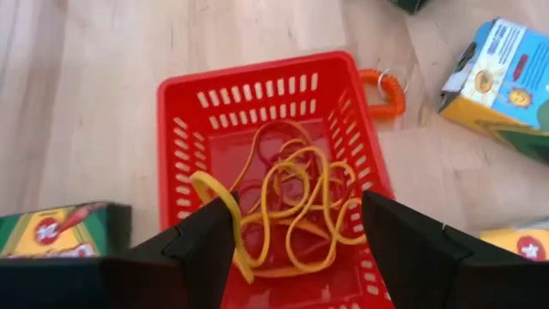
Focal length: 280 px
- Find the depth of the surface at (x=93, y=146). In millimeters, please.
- 213 mm
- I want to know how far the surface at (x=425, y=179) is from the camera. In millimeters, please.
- 192 mm
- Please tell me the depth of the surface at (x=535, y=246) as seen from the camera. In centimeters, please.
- 15.2 cm
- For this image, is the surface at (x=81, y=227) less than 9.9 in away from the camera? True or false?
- true
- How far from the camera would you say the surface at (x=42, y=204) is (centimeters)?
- 20.2 cm
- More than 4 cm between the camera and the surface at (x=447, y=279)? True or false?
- true
